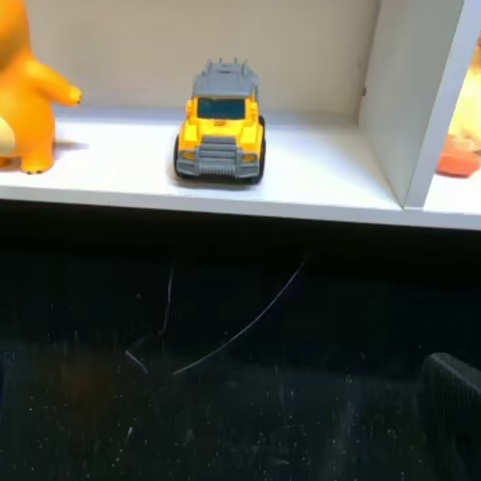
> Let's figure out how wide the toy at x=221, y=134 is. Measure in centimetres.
roughly 5.3cm
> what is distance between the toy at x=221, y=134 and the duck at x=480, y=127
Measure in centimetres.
roughly 19.8cm
